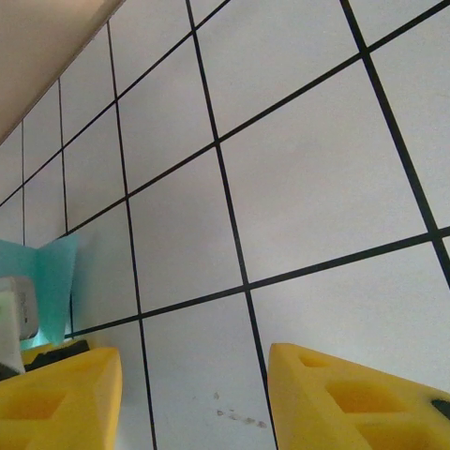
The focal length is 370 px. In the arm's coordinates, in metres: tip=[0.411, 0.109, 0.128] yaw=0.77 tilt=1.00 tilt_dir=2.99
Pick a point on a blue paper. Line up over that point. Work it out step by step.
Blue paper: at (48, 266)
Where the gripper would land: (359, 346)
Gap right in the picture ≈ -0.290 m
Gap up in the picture ≈ 0.073 m
Picture right, in the arm's axes = (cos(yaw), sin(yaw)) = (cos(0.77), sin(0.77)) = (0.718, 0.696)
Picture up, in the arm's axes = (-sin(yaw), cos(yaw)) = (-0.696, 0.718)
Move = gap right × picture right + gap up × picture up = -0.290 × (0.718, 0.696) + 0.073 × (-0.696, 0.718) = (-0.259, -0.149) m
Goal = tip + move = (0.411, 0.109) + (-0.259, -0.149) = (0.152, -0.040) m
Distance to move = √((-0.259)² + (-0.149)²) = 0.299 m
Lined up to begin with (within 0.02 m)? 0.299 ≥ 0.02, so no
